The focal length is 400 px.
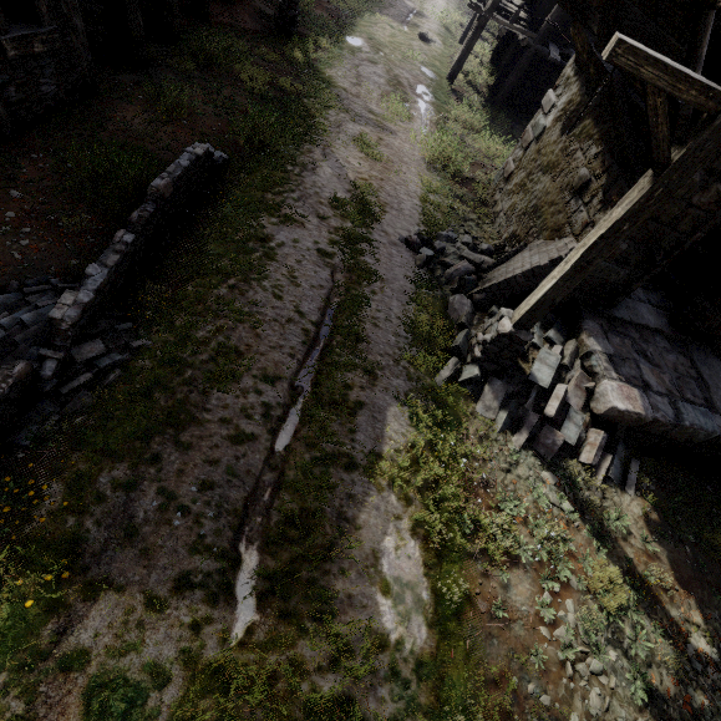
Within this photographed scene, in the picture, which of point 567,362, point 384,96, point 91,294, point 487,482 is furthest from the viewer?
point 384,96

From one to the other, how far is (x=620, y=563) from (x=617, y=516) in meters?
0.74

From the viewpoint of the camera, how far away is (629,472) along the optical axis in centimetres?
672

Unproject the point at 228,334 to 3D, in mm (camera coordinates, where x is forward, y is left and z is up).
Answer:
(5784, 1890, 378)

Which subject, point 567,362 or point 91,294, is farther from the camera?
point 567,362

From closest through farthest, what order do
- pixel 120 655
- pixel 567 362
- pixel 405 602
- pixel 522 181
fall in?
pixel 120 655 < pixel 405 602 < pixel 567 362 < pixel 522 181

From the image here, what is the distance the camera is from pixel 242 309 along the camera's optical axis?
6146 millimetres

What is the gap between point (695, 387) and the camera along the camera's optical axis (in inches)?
293

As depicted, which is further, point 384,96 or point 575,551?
point 384,96

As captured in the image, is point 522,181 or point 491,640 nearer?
point 491,640

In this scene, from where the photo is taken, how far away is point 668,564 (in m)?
5.99

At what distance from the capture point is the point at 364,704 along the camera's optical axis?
3728 millimetres

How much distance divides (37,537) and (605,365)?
26.6 feet

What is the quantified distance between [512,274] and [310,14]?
1657 centimetres

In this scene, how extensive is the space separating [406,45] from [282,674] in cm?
2327

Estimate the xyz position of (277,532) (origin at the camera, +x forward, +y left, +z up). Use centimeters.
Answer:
(442, 91, -189)

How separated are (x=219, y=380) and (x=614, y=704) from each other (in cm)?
606

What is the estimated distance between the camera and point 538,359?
275 inches

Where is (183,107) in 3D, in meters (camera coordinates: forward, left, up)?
(9.52, 4.17, 5.99)

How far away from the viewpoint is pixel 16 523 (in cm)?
378

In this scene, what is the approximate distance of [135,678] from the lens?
3365 millimetres

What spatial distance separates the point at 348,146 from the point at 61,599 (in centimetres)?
1104

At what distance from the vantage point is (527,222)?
9515mm
